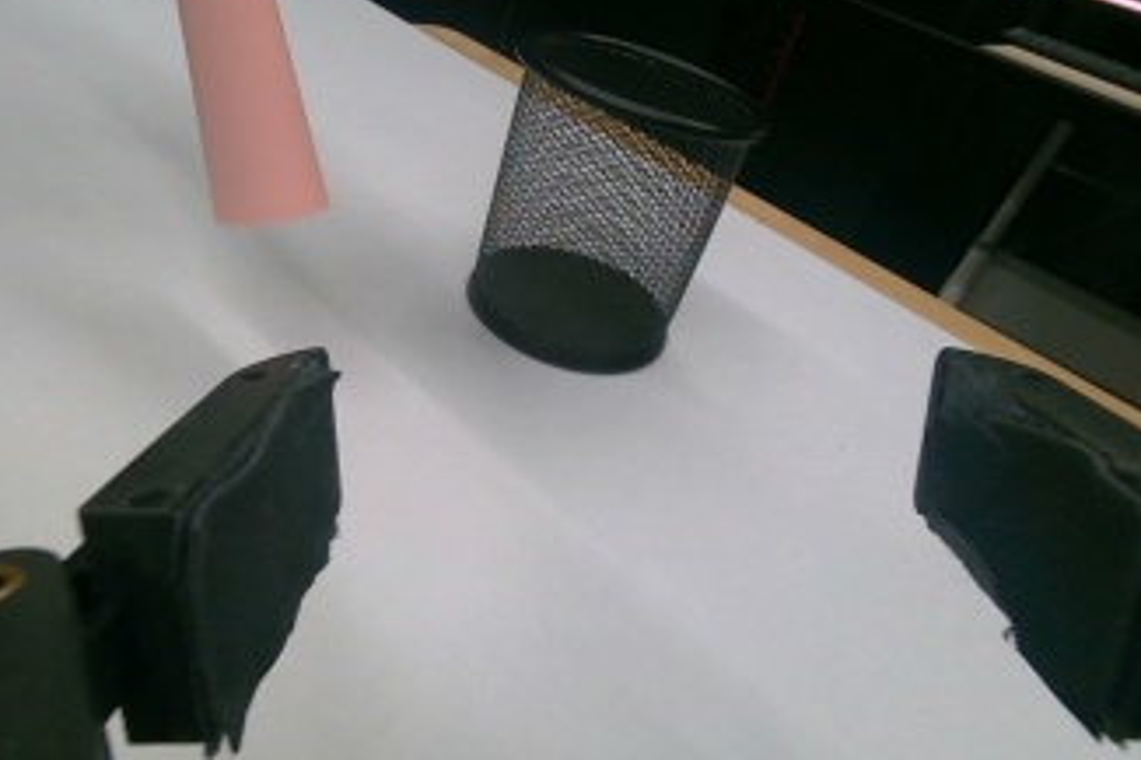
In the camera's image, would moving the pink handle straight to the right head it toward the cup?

Yes.

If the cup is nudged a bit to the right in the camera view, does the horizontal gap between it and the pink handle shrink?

No.

